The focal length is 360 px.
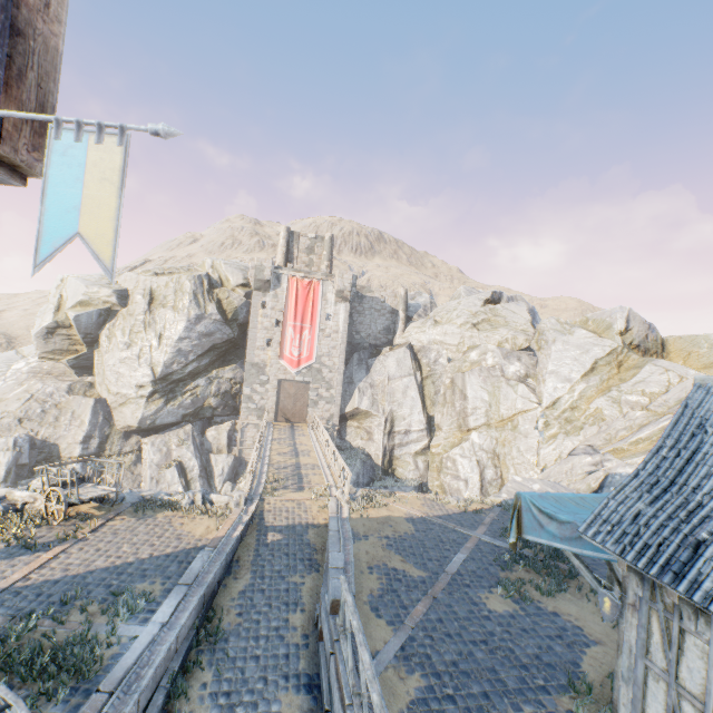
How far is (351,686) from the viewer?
6496 millimetres

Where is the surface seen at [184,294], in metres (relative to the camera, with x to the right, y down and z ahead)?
(-15.59, -5.60, 32.28)

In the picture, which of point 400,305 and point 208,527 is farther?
point 400,305

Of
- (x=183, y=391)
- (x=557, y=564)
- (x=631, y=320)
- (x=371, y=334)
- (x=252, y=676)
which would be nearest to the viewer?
(x=252, y=676)

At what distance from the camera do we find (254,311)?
32.5 meters

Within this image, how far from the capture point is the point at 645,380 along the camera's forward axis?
24.2 meters

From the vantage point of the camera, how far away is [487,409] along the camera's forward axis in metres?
28.9

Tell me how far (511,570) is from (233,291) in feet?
107

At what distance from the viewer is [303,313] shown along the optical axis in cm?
3322

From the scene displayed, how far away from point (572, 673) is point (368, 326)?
31920mm

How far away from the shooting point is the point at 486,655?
7.79 metres

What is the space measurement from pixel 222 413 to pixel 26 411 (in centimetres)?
1487

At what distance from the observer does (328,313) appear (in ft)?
111

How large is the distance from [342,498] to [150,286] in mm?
28952

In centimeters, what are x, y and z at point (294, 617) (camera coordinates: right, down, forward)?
(-169, 713, 973)

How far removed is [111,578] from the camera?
9141mm

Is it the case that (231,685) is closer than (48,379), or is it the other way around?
(231,685)

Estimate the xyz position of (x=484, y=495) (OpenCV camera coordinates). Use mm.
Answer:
(9281, 10091, 25938)

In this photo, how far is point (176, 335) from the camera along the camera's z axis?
30.8 meters

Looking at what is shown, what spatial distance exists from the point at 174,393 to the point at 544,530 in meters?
30.5

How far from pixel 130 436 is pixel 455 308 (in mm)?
33081

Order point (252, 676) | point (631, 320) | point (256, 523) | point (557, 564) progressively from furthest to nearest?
point (631, 320), point (256, 523), point (557, 564), point (252, 676)

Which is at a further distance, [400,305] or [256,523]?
[400,305]
